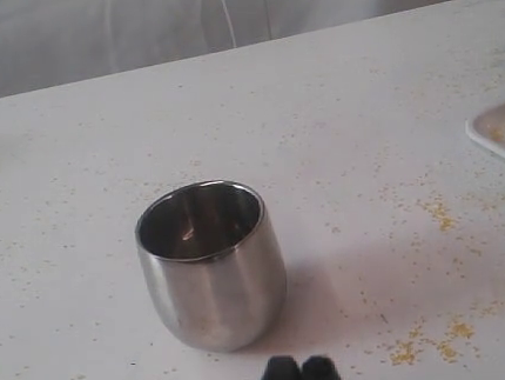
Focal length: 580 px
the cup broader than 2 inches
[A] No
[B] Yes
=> [B] Yes
